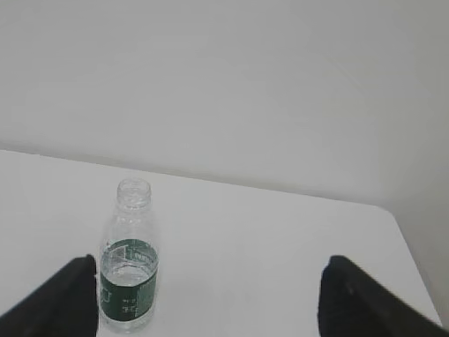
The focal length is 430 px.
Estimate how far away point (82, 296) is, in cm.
10.5
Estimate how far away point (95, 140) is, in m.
0.699
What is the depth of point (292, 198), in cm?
69.9
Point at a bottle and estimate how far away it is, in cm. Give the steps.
Pixel: (130, 250)
Endpoints: (101, 253), (157, 256)
Apparent size = √((157 − 101)² + (256 − 253)²) = 56 px
Actual size ≈ 5.2 cm
Distance from the camera = focal length × actual size ÷ apparent size = 430 × 5.2 ÷ 56 = 39.9 cm
